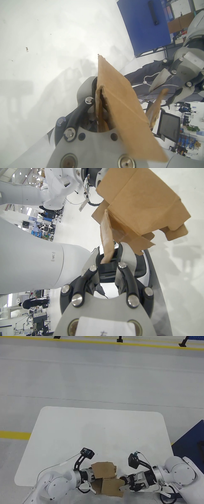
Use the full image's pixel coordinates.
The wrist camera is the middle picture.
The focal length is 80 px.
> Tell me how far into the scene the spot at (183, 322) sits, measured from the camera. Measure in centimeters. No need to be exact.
18 cm
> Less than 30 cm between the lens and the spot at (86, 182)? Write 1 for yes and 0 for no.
1
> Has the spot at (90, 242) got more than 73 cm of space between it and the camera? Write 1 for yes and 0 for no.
1
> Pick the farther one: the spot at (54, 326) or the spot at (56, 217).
the spot at (56, 217)
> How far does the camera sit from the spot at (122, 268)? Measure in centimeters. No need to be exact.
8 cm
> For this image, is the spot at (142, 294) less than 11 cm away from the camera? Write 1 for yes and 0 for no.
1
